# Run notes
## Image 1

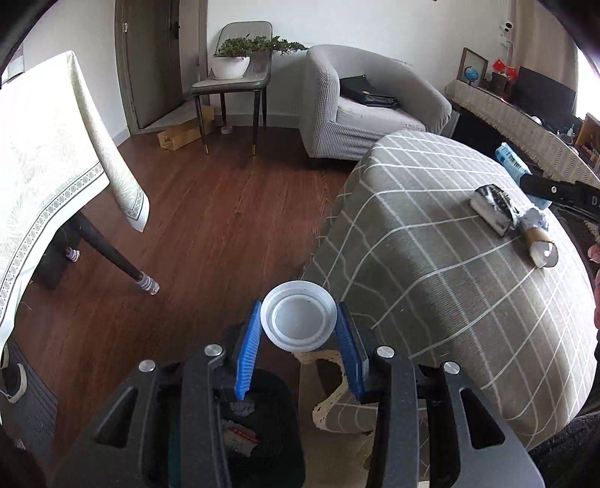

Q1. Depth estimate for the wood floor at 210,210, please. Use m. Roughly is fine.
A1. 0.91m

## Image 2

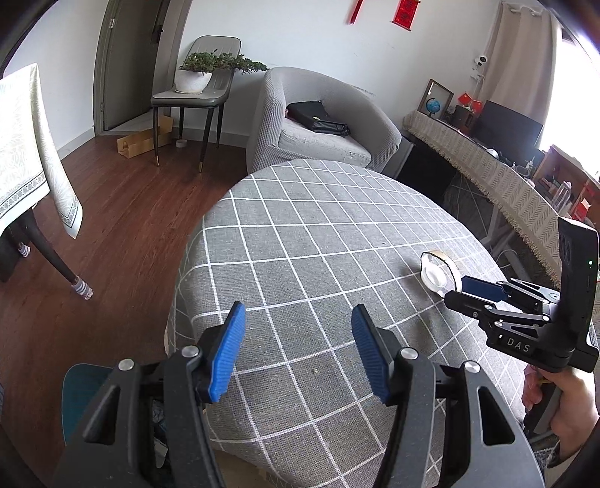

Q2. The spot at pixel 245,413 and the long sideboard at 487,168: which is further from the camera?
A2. the long sideboard at 487,168

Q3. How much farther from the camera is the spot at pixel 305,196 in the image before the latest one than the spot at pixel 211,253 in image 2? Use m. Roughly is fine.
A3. 0.83m

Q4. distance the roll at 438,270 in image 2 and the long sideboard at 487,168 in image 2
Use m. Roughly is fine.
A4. 0.98m

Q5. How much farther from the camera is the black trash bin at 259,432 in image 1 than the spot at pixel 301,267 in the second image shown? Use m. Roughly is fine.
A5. 0.24m

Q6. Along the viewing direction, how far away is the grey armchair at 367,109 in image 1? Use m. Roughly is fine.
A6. 0.90m

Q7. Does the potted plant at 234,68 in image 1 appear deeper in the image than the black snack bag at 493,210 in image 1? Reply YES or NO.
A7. YES

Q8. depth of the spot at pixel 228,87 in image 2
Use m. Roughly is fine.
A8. 1.12m

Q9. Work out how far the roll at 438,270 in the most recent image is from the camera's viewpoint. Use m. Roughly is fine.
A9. 0.22m

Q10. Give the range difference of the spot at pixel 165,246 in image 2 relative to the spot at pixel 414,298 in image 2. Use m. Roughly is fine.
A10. 0.58m

